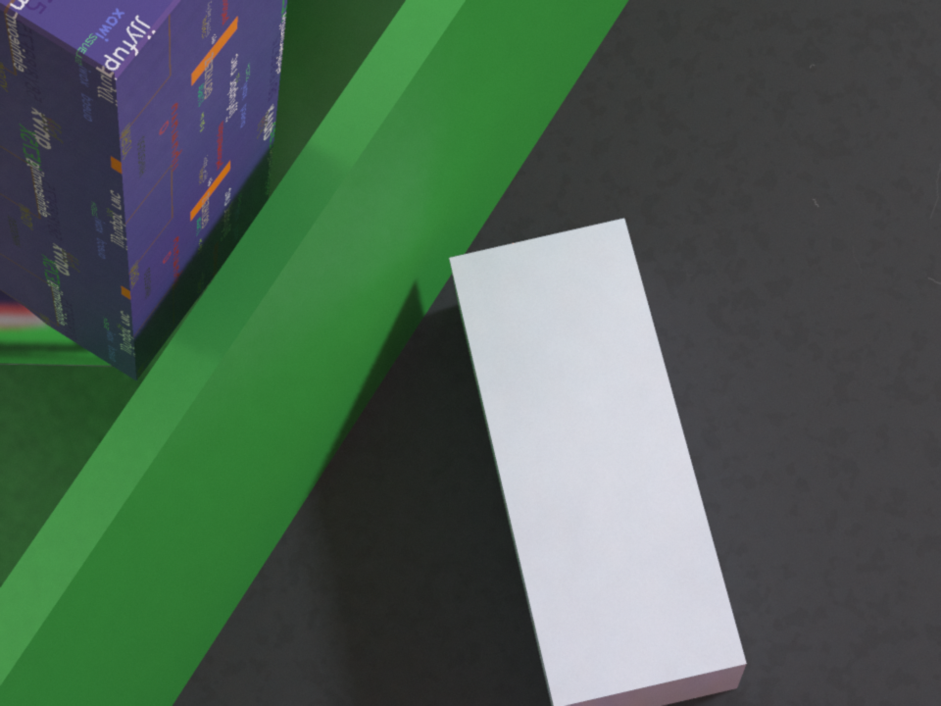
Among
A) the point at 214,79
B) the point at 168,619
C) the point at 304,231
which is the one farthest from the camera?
the point at 168,619

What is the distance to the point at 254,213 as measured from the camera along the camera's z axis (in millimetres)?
472

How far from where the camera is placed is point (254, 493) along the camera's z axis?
1.591ft

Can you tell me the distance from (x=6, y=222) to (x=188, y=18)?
0.098m

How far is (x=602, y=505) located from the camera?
0.487 meters

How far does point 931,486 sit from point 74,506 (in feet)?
0.804

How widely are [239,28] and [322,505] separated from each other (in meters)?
0.193

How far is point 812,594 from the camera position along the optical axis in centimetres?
51.0

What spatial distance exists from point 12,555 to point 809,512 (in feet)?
0.745

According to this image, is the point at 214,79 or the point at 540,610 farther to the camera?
the point at 540,610

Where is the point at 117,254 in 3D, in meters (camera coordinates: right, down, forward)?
(-0.075, -0.021, 0.390)

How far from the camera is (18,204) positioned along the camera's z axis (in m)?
0.398

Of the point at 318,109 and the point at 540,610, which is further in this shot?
the point at 318,109

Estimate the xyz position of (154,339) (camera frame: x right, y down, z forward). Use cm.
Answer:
(-7.7, -0.3, 45.0)

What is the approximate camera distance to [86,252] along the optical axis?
400mm

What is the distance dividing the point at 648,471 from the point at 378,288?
0.087 metres

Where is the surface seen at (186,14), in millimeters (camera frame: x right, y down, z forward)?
(-52, -61, 334)

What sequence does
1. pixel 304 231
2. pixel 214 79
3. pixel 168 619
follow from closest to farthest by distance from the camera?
pixel 214 79 → pixel 304 231 → pixel 168 619

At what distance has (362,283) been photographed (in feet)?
1.576

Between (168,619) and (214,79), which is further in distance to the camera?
(168,619)

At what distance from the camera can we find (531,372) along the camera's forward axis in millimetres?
502

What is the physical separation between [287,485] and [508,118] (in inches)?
4.80

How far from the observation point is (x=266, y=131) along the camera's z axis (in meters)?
0.436
